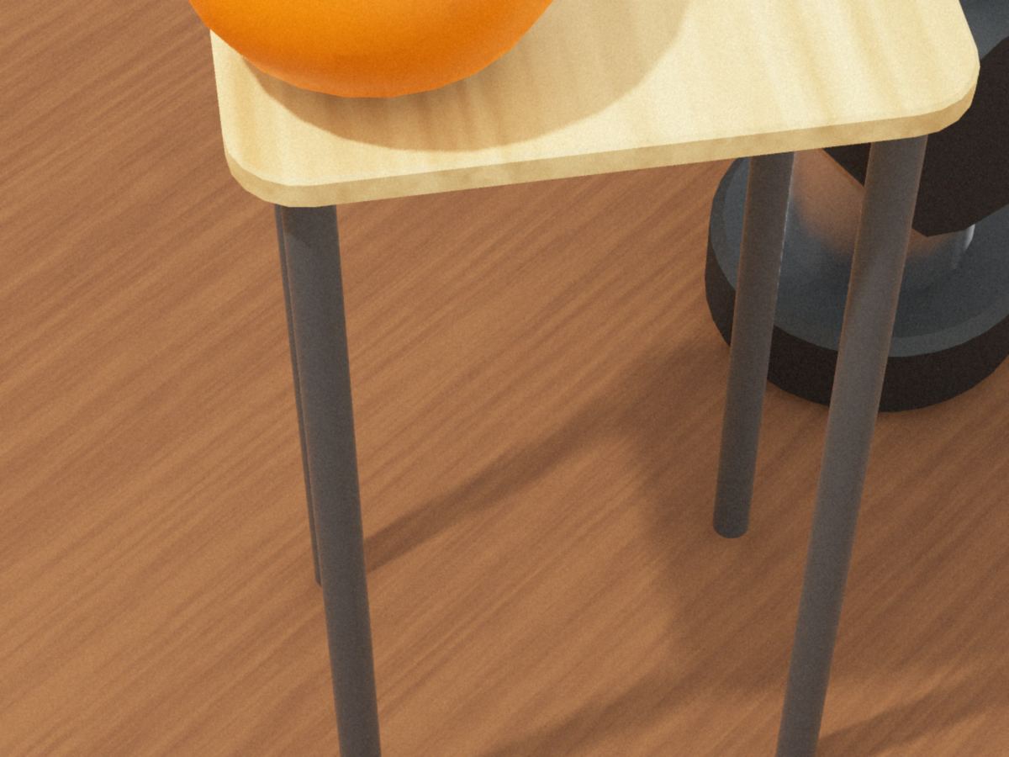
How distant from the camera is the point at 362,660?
0.621 metres

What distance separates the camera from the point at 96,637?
0.734 metres

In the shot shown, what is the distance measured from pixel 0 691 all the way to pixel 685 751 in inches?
7.63

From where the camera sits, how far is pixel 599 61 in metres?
0.497

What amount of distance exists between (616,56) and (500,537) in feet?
0.919

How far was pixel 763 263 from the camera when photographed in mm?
657

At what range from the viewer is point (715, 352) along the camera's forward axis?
79.8cm

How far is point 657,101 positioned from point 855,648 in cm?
28.2

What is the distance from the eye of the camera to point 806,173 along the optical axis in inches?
29.42

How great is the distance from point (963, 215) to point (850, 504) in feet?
0.505

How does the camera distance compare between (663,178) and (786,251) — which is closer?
(786,251)

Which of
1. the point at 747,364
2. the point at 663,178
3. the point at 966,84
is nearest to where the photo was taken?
the point at 966,84

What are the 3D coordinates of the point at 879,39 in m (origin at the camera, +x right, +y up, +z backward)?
(0.074, 0.066, -0.501)

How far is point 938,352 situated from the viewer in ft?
2.490

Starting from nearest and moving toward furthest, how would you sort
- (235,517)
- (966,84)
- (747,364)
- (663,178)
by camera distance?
1. (966,84)
2. (747,364)
3. (235,517)
4. (663,178)

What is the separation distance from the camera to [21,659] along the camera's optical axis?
0.729 metres

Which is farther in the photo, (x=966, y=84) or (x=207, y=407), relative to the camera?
(x=207, y=407)

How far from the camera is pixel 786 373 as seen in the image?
776mm

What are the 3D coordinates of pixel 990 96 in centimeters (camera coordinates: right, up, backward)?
(13.1, 7.6, -68.7)

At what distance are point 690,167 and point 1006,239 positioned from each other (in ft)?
0.382

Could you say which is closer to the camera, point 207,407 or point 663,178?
point 207,407

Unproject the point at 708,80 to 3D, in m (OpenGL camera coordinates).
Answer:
(0.039, 0.058, -0.494)

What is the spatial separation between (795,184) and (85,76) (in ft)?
0.858
